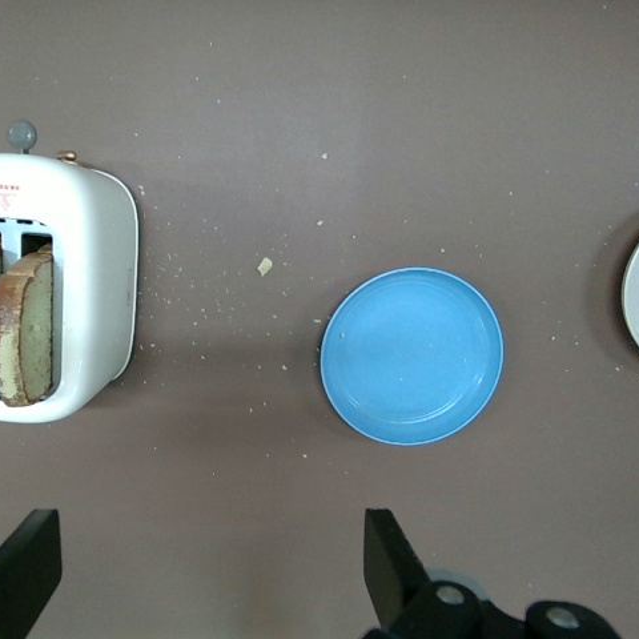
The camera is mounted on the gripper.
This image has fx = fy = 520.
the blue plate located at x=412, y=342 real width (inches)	8
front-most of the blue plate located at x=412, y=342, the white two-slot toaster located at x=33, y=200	white two-slot toaster
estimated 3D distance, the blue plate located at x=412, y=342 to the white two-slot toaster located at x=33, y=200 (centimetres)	41
